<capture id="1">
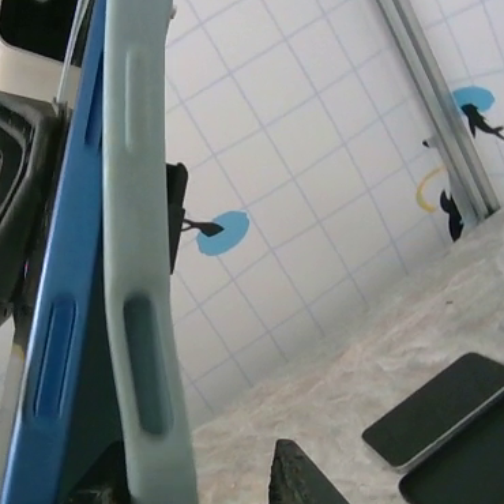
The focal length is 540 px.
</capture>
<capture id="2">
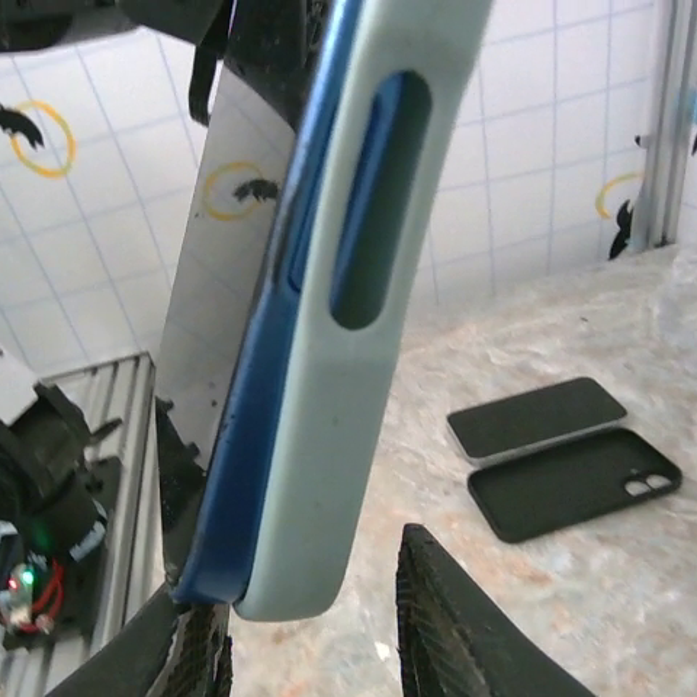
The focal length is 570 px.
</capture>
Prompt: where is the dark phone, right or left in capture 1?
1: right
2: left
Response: 1

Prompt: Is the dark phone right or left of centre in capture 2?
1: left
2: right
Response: 2

